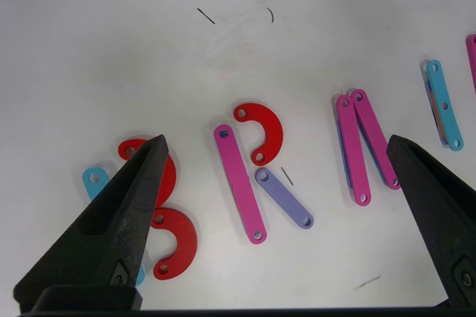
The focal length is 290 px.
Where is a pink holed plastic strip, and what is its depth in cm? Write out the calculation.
Position in the image: (233, 164)
Endpoints: (220, 125), (259, 243)
Span in pixels = √((259 - 220)² + (243 - 125)²) = 124 px
Physical span ≈ 13.1 cm
Depth = focal length × physical span / span in pixels = 290 × 13.1 / 124 = 30.6 cm
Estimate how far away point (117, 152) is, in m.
0.276
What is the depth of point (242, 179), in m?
0.297
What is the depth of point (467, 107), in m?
0.381
